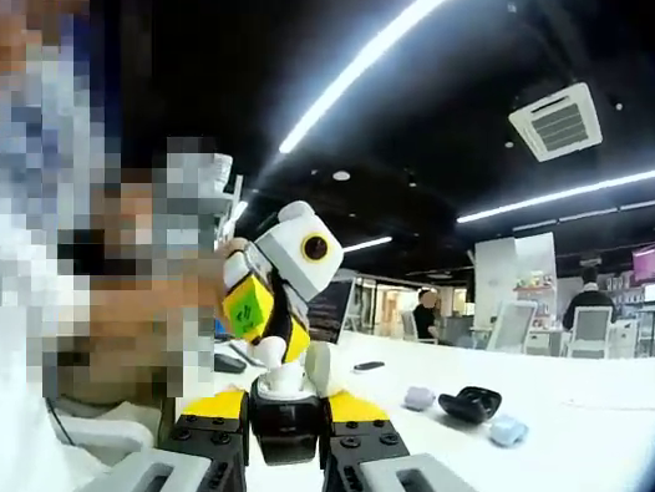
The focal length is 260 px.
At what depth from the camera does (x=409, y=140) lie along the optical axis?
2623mm

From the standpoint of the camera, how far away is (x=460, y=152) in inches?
102.61

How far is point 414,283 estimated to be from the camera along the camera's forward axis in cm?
553.0

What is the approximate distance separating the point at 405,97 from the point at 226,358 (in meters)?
2.43

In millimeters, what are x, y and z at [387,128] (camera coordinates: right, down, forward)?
(660, -1225, 2523)

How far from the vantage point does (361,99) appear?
7.148 ft

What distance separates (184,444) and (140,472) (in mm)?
19

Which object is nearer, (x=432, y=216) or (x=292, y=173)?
(x=292, y=173)

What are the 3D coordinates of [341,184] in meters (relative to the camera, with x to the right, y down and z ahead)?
(0.220, -0.886, 3.762)

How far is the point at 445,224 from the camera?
4.50 metres

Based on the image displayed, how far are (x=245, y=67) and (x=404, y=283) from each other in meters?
4.95

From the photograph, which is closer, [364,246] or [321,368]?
[321,368]

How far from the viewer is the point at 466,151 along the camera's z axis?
2553mm

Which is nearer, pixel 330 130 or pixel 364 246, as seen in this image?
pixel 330 130

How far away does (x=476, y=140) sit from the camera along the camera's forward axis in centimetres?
233.0

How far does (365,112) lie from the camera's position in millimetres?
2347

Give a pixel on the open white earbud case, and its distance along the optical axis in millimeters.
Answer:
(283, 392), 89 millimeters

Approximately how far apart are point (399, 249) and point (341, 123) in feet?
12.21
